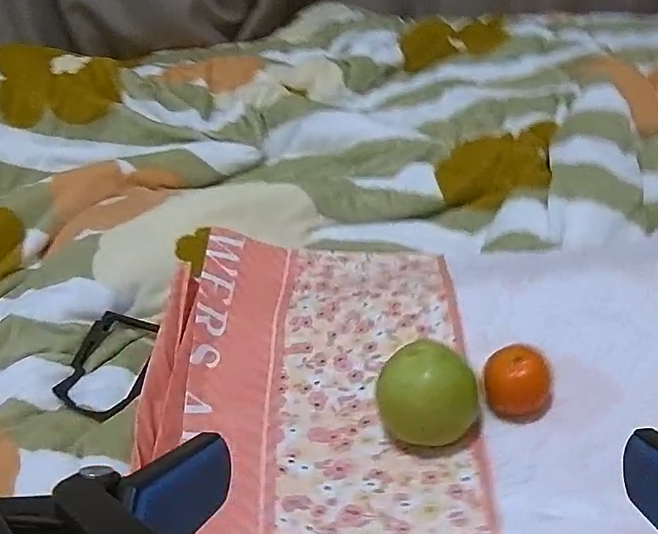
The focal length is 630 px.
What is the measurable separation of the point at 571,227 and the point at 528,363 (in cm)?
38.3

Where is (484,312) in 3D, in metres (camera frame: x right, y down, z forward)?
(0.095, 0.028, 0.379)

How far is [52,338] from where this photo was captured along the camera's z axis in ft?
2.304

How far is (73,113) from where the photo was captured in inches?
37.44

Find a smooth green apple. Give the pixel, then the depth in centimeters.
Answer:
(427, 393), 29.7 centimeters

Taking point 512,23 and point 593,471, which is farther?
point 512,23

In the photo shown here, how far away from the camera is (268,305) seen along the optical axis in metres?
0.421

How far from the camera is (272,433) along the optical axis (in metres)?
0.337

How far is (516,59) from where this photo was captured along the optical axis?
106.1 centimetres

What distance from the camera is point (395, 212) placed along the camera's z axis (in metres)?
0.770

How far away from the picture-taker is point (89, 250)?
2.507 feet

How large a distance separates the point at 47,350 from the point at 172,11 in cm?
85.5

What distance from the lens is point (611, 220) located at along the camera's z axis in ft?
2.143

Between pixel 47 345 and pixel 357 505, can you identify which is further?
pixel 47 345

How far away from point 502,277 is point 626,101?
0.580 metres

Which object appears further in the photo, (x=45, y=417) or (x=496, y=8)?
(x=496, y=8)

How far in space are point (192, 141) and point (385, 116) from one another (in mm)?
302

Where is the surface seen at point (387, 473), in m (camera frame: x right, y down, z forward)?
(0.028, 0.104, 0.308)
